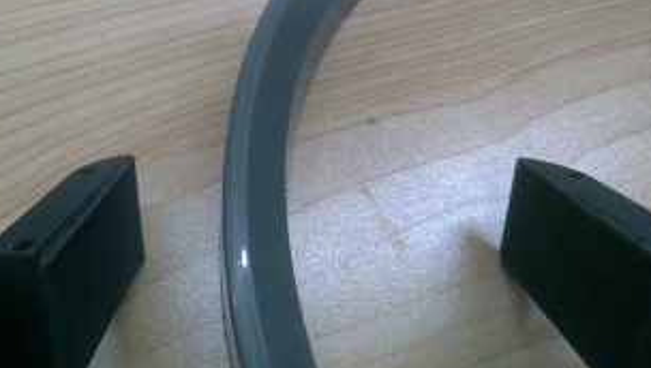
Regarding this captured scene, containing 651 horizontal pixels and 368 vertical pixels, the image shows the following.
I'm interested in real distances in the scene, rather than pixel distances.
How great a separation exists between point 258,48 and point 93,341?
65 mm

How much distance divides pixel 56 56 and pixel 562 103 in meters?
0.14

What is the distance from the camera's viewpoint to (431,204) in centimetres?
11.3

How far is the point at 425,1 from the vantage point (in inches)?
5.59

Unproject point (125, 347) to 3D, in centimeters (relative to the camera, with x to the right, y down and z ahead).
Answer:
(-4.1, 3.4, 9.3)

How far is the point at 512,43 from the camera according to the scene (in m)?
0.14

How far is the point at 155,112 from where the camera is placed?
0.12m

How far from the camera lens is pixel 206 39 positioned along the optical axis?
5.07 inches

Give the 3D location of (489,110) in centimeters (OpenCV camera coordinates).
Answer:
(4.3, -2.0, 12.6)

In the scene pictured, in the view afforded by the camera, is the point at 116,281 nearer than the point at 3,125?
Yes

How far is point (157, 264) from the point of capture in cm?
10.1

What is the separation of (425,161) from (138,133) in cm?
7.2

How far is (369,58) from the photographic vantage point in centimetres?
13.0

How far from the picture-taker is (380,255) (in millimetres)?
106

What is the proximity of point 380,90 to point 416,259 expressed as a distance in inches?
1.83

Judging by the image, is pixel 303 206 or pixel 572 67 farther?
pixel 572 67

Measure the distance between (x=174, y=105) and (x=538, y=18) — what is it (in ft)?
0.36

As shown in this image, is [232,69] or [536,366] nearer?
[536,366]

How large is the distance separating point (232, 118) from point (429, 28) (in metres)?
0.07

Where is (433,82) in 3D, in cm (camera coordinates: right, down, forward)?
(2.9, -2.8, 12.8)

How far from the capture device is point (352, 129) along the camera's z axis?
0.393 ft

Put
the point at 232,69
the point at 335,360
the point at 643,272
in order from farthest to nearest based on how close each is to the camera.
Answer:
the point at 232,69, the point at 335,360, the point at 643,272

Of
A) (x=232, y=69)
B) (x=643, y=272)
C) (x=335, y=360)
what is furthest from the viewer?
(x=232, y=69)
